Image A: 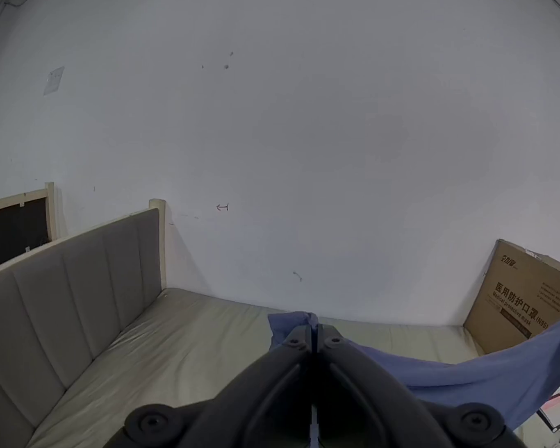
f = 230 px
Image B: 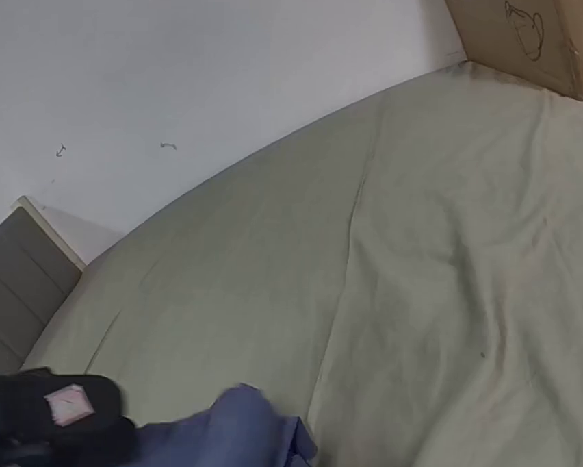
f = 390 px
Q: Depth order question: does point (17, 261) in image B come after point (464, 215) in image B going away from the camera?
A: yep
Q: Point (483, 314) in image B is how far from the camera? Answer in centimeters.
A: Estimated at 27.2 cm.
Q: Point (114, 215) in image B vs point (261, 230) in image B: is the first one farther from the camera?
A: yep
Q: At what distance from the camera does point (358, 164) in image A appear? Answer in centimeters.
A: The camera is 79.6 cm from point (358, 164) in image A.
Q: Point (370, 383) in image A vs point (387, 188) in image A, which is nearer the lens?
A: It's point (370, 383) in image A.
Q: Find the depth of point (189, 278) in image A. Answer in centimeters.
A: About 97.3 cm.
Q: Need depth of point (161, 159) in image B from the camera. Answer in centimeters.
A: It's roughly 124.1 cm from the lens.
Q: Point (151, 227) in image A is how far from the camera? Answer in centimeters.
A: Around 81.4 cm.
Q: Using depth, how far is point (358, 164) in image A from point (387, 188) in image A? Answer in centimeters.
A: About 14.3 cm.
